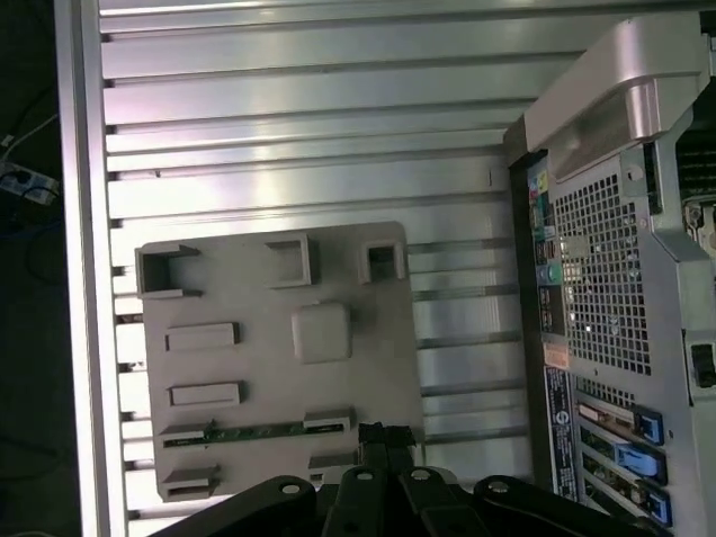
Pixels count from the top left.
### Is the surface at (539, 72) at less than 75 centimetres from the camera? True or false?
true

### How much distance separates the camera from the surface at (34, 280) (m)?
Approximately 1.148 metres.

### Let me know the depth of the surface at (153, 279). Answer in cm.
Close to 33.6 centimetres.

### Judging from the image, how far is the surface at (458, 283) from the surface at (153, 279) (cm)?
About 24.2 centimetres apart.

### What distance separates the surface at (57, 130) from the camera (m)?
About 1.184 metres from the camera.

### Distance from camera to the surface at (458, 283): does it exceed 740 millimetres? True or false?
false

